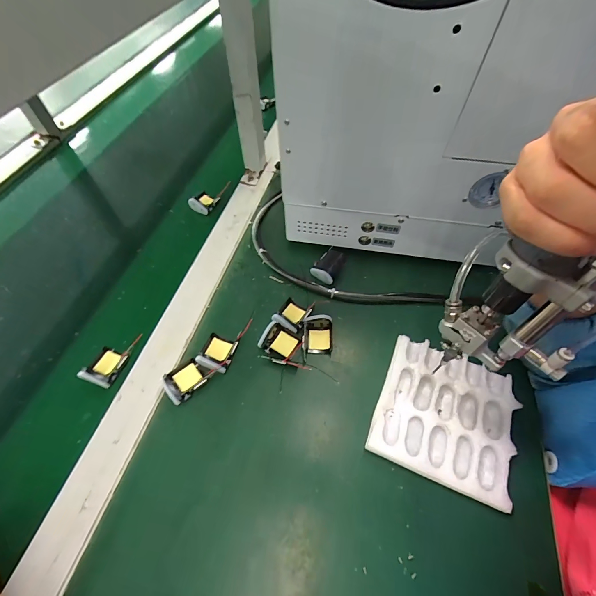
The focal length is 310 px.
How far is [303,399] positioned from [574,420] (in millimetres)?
248

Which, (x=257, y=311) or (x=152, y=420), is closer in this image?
(x=152, y=420)

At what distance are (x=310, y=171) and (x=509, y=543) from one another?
1.557ft

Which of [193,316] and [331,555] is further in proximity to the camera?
[193,316]

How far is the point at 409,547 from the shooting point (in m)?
0.264

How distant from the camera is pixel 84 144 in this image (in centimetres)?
75.1

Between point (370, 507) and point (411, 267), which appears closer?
point (370, 507)

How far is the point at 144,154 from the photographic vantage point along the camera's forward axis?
83.5 cm

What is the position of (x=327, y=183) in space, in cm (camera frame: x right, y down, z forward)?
(4.6, -17.9, 47.6)

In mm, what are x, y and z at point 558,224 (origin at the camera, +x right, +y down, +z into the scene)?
(127, -36, 149)

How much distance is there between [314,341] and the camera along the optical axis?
1.224ft

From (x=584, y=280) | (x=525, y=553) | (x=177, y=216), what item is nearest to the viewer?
(x=584, y=280)

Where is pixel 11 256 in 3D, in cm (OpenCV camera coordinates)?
(-46.0, -6.6, 49.1)

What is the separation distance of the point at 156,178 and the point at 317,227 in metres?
0.684

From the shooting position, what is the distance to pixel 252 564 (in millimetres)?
259

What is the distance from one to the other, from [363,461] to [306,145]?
38.4 cm

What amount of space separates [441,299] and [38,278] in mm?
578

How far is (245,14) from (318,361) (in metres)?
0.456

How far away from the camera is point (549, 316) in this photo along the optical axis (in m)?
0.184

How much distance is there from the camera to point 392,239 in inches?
15.88

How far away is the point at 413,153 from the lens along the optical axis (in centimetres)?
38.2

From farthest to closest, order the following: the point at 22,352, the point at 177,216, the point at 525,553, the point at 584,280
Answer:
the point at 177,216
the point at 22,352
the point at 525,553
the point at 584,280

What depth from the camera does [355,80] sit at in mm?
275
